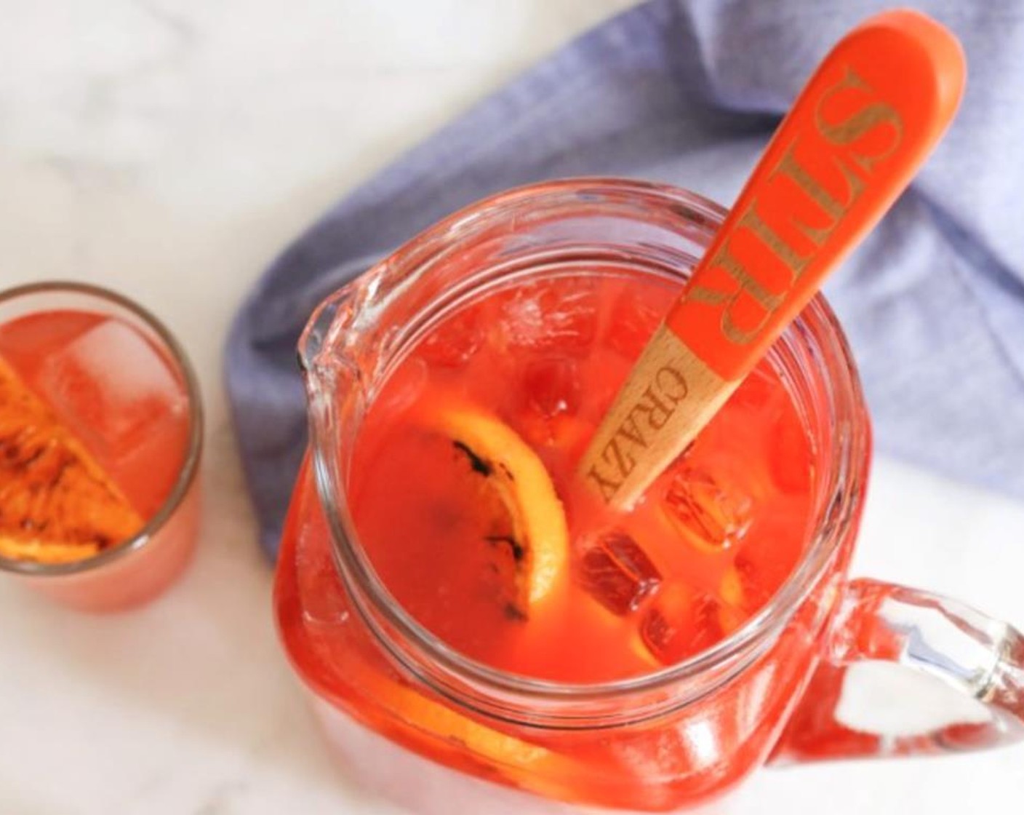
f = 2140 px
> In this image, which is closer: the spot at pixel <70, 355> or the charred orange slice at pixel <511, 501>?
The nearer one is the charred orange slice at pixel <511, 501>.
> Is it the case that the spot at pixel <863, 334> lies farther from the camera than the spot at pixel <844, 410>?
Yes.
> Depth reading at the wooden stirrer, in centimetres?
Approximately 37.2 centimetres.
> Which one's nearer, the spot at pixel <30, 420> or the glass rim at pixel <664, 677>?
The glass rim at pixel <664, 677>, I think.
> Work out how far the charred orange slice at pixel <511, 501> is from the spot at pixel <30, 420>. Measure in centimetres.
Around 17.4 centimetres, point to point.
> How far is it from the wooden stirrer at pixel <783, 236> over to the glass rim at pixel <664, 677>, in centimetres?
My estimate is 10.1 centimetres.
